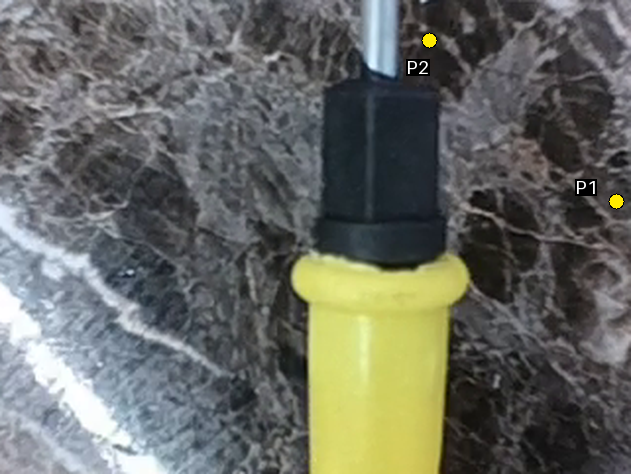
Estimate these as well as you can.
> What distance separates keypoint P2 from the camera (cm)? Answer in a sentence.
Keypoint P2 sits about 11.4 cm away.
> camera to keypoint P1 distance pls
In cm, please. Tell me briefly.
About 11.4 cm.
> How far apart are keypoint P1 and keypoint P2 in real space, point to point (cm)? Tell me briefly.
4.4 cm
